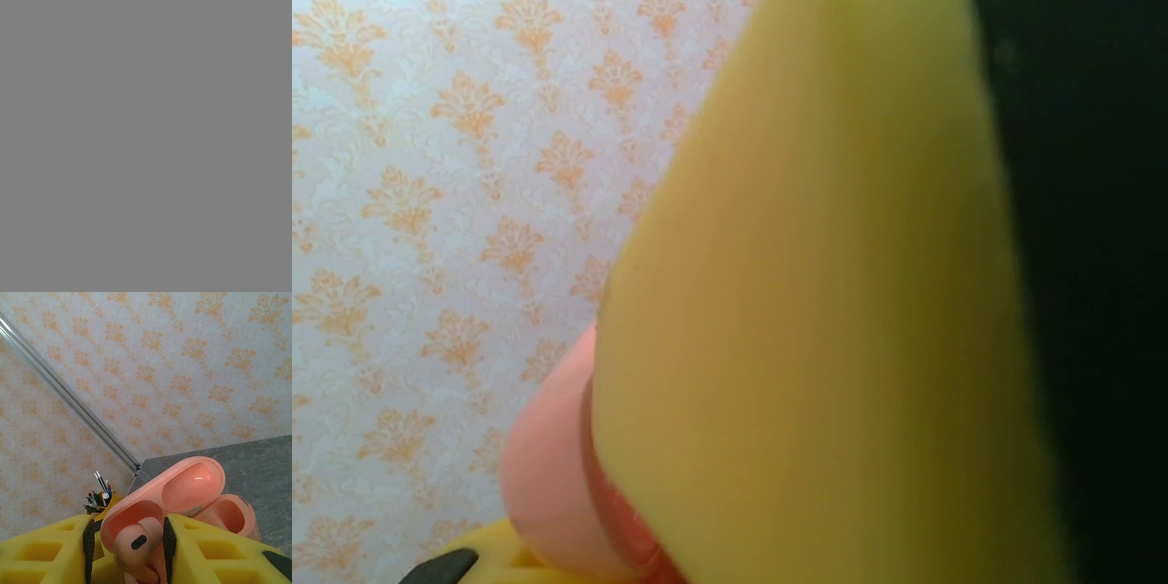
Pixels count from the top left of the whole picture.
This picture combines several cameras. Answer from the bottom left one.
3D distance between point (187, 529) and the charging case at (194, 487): 33mm
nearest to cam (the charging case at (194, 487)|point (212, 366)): The charging case at (194, 487)
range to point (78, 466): 756mm
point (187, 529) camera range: 77mm
